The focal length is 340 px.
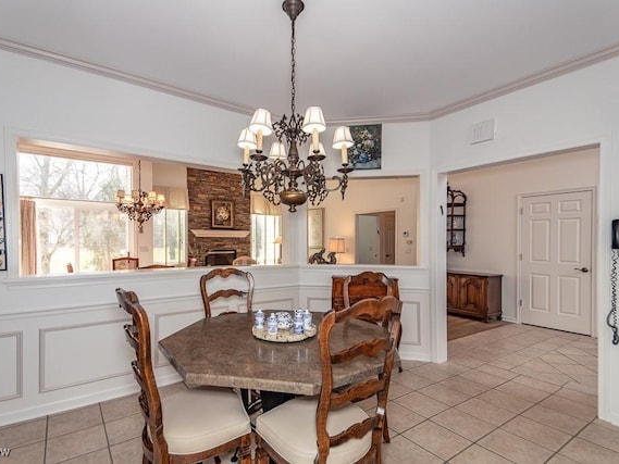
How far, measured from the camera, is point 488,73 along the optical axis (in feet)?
9.44

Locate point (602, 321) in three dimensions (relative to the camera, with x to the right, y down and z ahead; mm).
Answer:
(2130, 651, 2572)

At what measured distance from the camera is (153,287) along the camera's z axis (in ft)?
9.76

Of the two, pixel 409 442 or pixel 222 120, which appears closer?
pixel 409 442

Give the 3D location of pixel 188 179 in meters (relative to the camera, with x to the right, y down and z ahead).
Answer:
(-2.75, -1.18, 7.65)

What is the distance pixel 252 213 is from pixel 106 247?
3529 mm

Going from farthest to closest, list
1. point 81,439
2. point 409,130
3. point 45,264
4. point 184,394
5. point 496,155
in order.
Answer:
point 45,264 → point 409,130 → point 496,155 → point 81,439 → point 184,394

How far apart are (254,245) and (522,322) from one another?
6.02m

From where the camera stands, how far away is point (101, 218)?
6.42m

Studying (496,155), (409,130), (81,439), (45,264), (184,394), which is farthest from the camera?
(45,264)

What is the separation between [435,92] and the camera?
3.23m

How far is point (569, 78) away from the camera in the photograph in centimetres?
275

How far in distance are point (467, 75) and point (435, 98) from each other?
45 centimetres

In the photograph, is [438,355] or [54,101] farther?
[438,355]

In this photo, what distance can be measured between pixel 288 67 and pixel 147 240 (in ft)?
17.8

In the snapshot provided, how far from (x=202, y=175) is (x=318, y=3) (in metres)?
6.41

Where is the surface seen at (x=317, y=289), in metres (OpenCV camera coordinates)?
(0.08, 0.68, 4.02)

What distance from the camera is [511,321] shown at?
5.55 m

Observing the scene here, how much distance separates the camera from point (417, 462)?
2025mm

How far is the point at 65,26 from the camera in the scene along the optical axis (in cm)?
215

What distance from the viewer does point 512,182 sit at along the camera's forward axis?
5585 millimetres

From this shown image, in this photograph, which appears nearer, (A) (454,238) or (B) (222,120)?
(B) (222,120)

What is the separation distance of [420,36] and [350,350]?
2.10 metres
